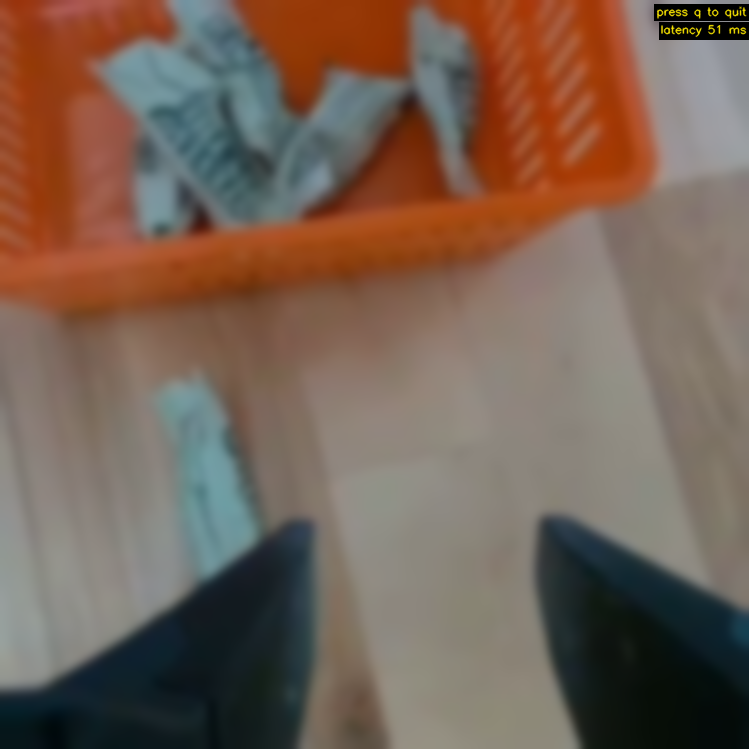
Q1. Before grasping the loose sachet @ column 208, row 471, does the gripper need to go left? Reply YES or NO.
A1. YES.

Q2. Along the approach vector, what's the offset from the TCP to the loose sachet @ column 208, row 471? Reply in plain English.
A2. Projected onto the approach axis, the distance from the fingertips to the loose sachet @ column 208, row 471 comes to 67mm.

